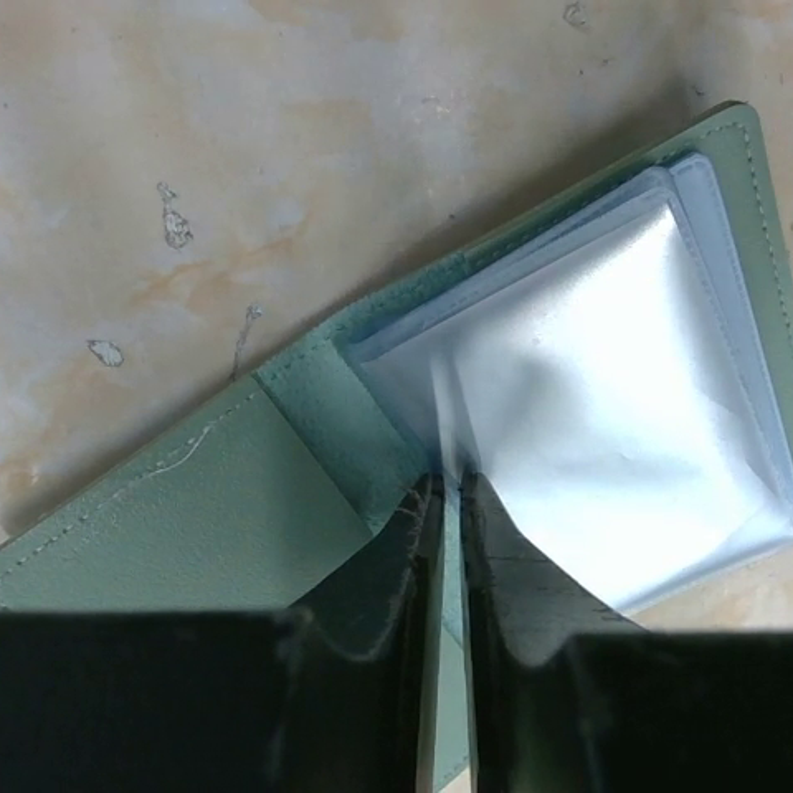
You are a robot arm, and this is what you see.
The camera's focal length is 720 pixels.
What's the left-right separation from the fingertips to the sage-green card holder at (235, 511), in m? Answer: 0.039 metres left
